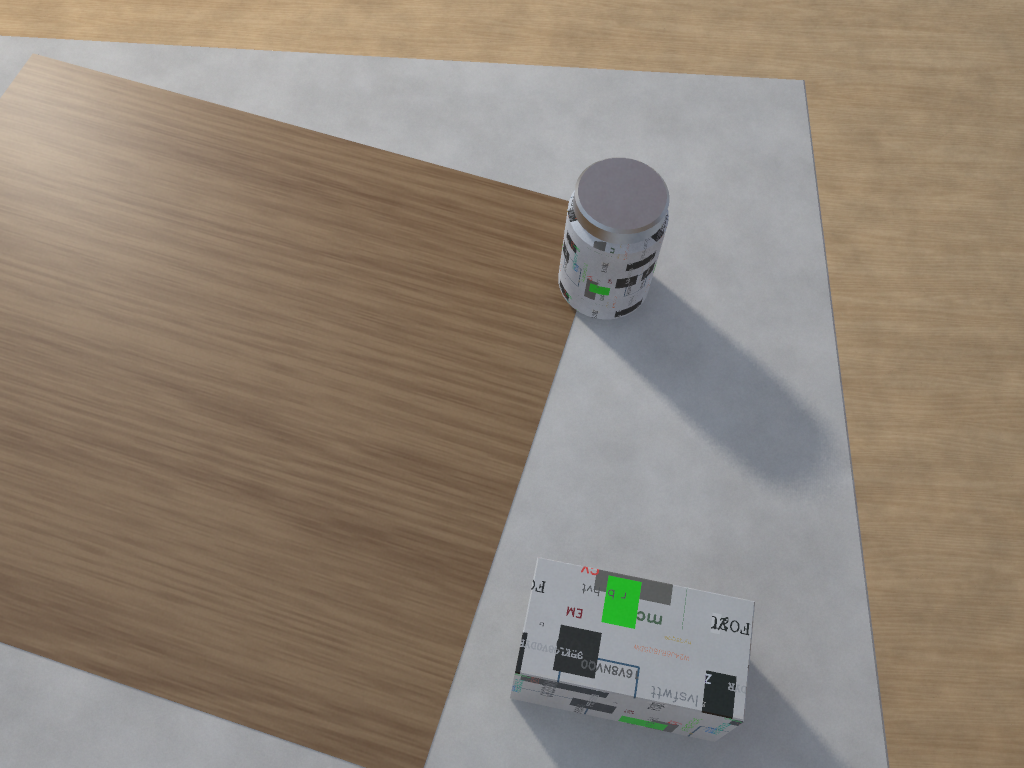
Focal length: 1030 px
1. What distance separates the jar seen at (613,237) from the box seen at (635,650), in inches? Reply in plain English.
9.9 in
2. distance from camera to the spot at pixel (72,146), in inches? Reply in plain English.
That's 30.8 in.
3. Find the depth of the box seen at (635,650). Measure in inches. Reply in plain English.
Somewhere near 21.7 in.
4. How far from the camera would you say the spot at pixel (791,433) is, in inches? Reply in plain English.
Estimated at 27.3 in.
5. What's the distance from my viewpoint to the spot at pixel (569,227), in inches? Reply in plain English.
The spot at pixel (569,227) sits about 26.2 in away.
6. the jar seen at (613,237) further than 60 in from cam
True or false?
False
